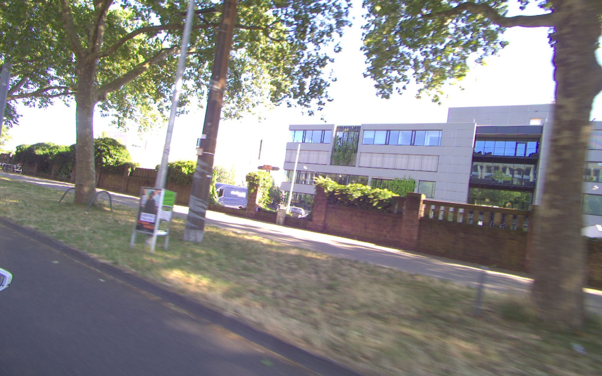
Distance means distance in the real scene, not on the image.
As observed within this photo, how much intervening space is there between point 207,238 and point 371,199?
840 cm

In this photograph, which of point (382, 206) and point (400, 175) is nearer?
point (382, 206)

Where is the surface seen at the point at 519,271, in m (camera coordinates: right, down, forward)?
(8.26, 2.75, 11.76)

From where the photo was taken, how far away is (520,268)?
11.8m

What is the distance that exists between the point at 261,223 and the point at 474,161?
41130 mm

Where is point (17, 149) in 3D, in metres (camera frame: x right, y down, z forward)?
(-35.34, -5.57, 38.38)

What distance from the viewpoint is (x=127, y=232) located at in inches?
319

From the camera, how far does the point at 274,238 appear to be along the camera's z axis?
11641mm

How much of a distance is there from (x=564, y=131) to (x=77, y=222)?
10.6m

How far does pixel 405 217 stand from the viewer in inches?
557

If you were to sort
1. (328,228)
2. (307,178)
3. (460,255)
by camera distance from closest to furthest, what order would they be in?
(460,255), (328,228), (307,178)

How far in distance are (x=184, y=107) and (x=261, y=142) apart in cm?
599

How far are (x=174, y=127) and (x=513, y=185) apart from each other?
47464 millimetres

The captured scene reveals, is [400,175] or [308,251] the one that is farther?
[400,175]

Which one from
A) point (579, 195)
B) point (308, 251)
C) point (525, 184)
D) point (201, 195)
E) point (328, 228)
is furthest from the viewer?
point (525, 184)

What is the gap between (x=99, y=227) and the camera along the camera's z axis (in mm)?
7906

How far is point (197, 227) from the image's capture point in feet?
27.4

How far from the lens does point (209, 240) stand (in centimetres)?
876

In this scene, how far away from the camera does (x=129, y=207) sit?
14.6m

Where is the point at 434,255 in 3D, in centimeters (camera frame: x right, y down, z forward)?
(563, 244, 1319)

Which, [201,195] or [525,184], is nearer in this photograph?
[201,195]

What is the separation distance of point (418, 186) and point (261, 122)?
34.6 meters

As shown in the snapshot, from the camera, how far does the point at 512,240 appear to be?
1210 centimetres
